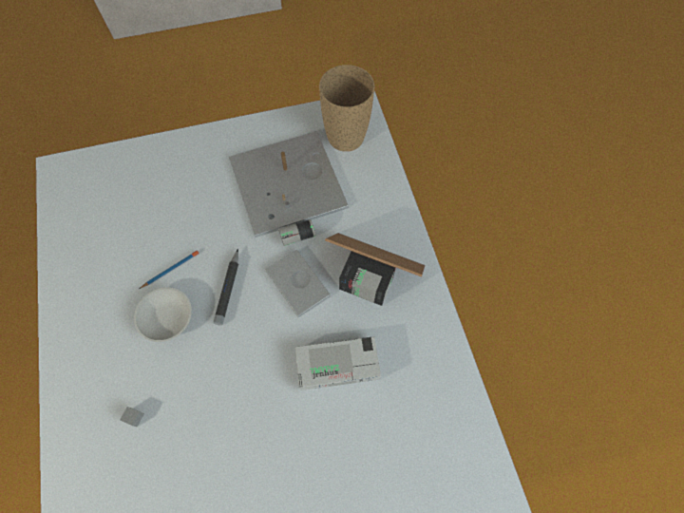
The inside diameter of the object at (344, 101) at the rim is 3.7 inches.
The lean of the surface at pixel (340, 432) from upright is 90°.
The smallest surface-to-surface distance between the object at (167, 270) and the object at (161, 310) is 1.2 inches.
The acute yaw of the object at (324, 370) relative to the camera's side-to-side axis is 8°.
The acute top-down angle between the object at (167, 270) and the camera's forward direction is 52°.
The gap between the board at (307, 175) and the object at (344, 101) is 0.6 inches.
